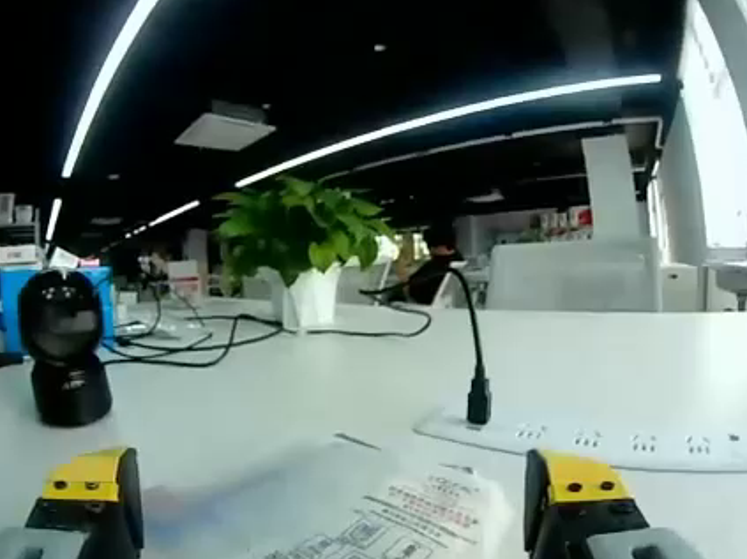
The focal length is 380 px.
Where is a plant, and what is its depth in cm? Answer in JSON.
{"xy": [295, 226], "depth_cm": 69.6}
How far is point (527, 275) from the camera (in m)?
0.873
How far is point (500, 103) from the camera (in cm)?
338.9
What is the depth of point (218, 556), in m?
0.119
